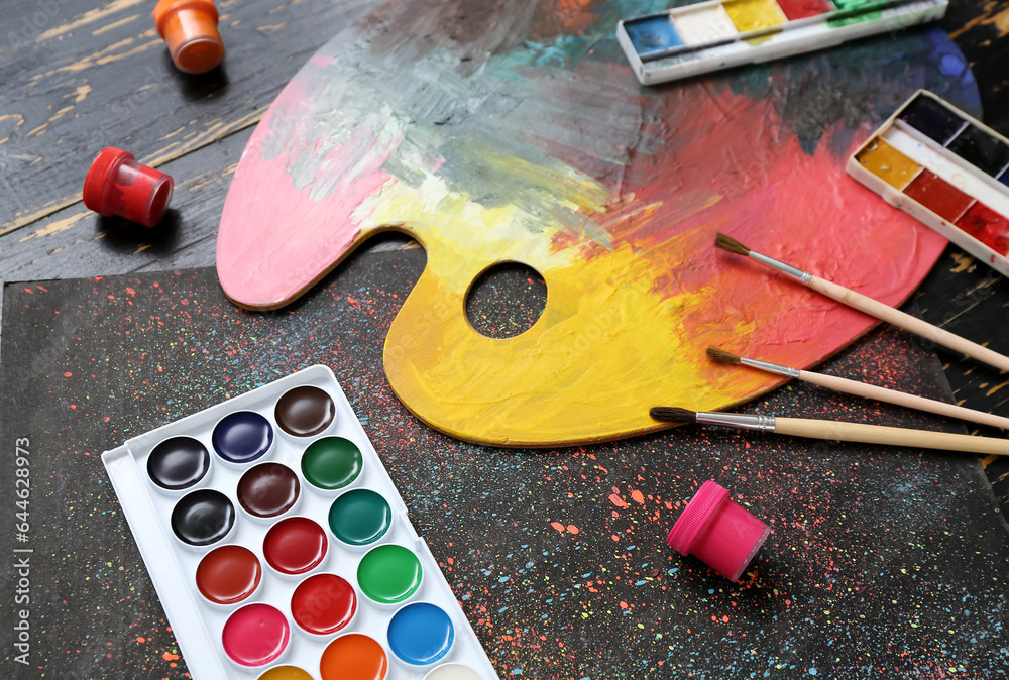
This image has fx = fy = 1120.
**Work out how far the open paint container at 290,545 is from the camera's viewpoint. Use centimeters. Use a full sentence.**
The depth of the open paint container at 290,545 is 41.7 cm.

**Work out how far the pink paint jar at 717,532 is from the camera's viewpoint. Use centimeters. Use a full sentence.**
The depth of the pink paint jar at 717,532 is 41.5 cm.

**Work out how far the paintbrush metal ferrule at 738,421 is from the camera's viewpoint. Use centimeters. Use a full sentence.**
The depth of the paintbrush metal ferrule at 738,421 is 44.4 cm.

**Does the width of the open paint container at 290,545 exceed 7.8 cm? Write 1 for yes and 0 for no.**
1

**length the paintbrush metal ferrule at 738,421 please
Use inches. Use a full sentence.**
The longest visible dimension of the paintbrush metal ferrule at 738,421 is 1.2 in.

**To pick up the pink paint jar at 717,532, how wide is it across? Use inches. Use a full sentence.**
To grasp the pink paint jar at 717,532, the gripper must open about 1.2 in.

